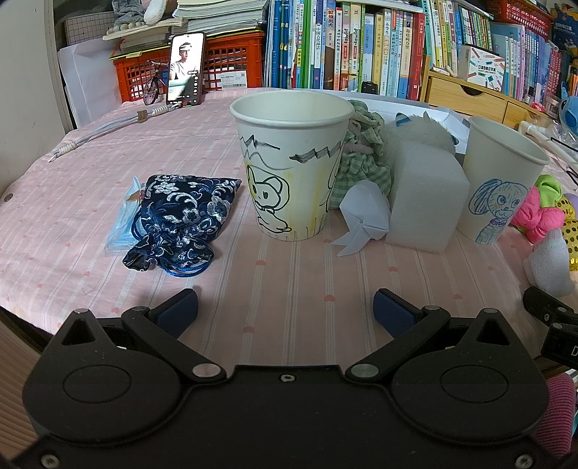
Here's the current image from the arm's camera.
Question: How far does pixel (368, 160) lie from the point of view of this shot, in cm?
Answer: ~20.1 cm

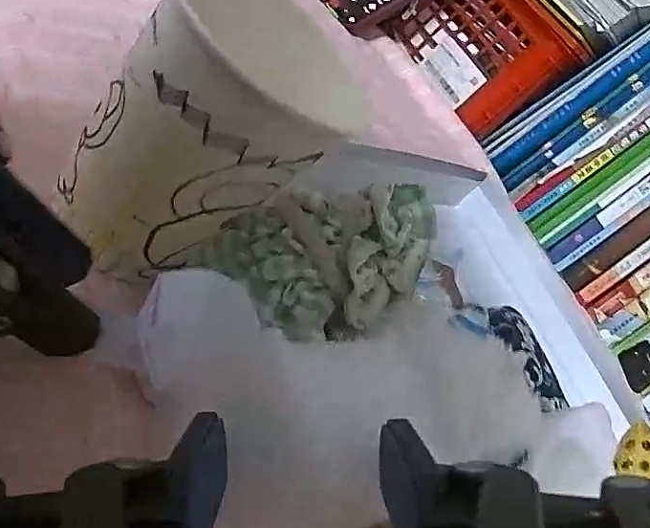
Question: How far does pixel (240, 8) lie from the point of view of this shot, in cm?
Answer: ~21.7 cm

